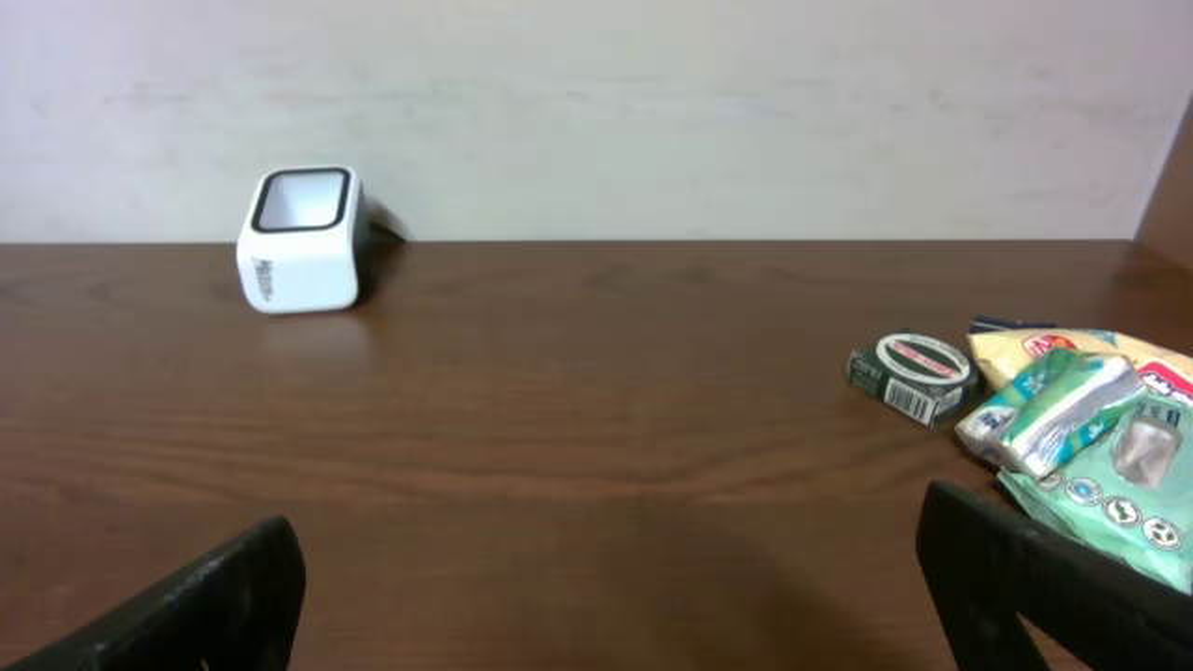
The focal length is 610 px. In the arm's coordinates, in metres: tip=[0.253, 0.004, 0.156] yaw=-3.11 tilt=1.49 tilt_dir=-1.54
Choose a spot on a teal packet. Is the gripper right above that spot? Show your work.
Teal packet: at (1111, 502)
Spot straight below the gripper: below the image
Offset right in the image ≈ 0.239 m
Offset up in the image ≈ 0.138 m
Image right, in the arm's axes = (cos(yaw), sin(yaw)) = (cos(-3.11), sin(-3.11)) = (-1.000, -0.032)
Image up, in the arm's axes = (-sin(yaw), cos(yaw)) = (0.032, -1.000)
Move = offset right × image right + offset up × image up = 0.239 × (-1.000, -0.032) + 0.138 × (0.032, -1.000) = (-0.235, -0.146) m
New position = tip + move = (0.253, 0.004) + (-0.235, -0.146) = (0.018, -0.142) m
Distance to move = √((-0.235)² + (-0.146)²) = 0.277 m
Lined up (within 0.02 m)? 0.277 ≥ 0.02, so no
